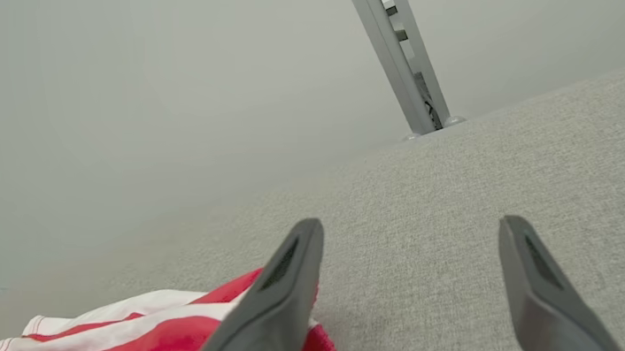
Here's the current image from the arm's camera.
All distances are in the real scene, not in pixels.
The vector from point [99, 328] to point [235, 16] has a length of 42.0 cm.
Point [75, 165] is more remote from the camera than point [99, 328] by 48.3 cm.
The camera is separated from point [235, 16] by 58.7 cm.
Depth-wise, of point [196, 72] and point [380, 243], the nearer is point [380, 243].
